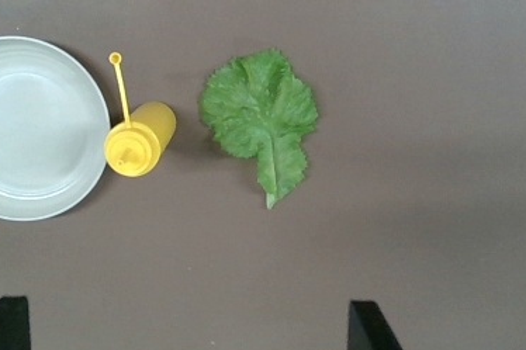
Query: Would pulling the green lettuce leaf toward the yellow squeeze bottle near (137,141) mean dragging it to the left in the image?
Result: yes
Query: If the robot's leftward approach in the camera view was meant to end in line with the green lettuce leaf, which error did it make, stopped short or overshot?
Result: overshot
